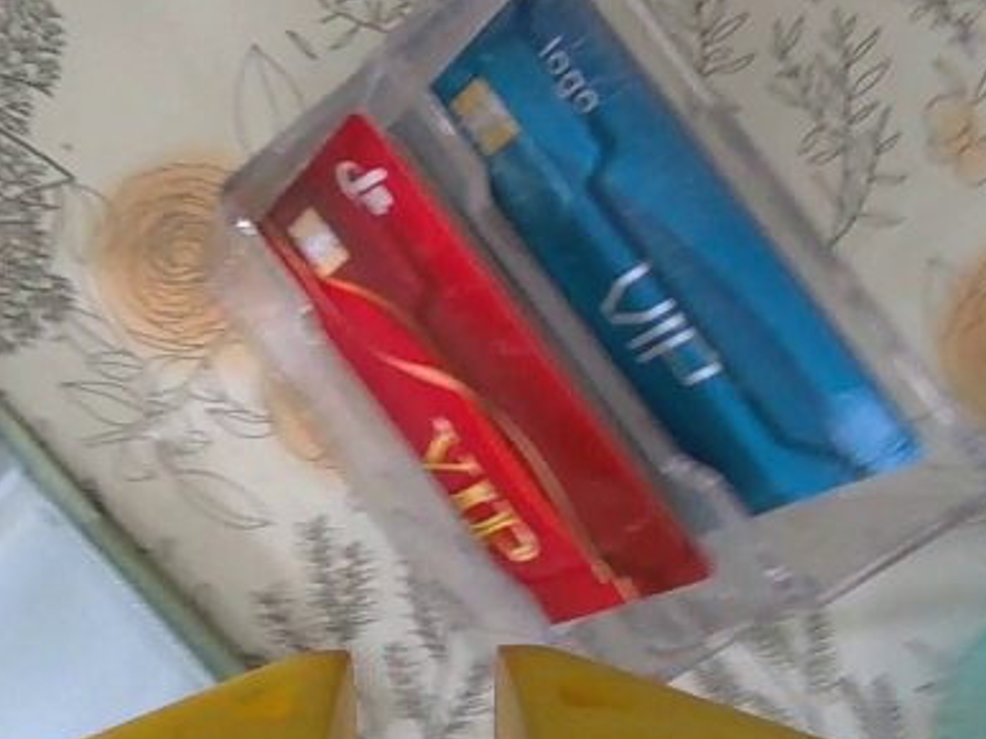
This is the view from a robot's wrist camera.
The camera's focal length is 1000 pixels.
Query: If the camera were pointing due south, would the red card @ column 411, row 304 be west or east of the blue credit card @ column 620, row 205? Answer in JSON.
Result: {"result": "east"}
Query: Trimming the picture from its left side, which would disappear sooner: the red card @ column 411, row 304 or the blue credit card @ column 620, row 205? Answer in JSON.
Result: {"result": "the red card"}
